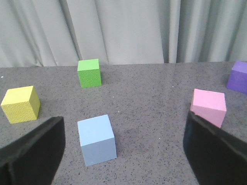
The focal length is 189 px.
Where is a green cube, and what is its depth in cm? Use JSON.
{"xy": [89, 73], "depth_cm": 53.7}
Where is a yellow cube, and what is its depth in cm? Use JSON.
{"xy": [21, 104], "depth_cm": 43.0}
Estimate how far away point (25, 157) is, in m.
0.068
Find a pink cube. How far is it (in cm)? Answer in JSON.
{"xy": [208, 106], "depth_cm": 38.7}
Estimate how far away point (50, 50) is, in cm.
65.4
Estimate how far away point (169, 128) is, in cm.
42.3
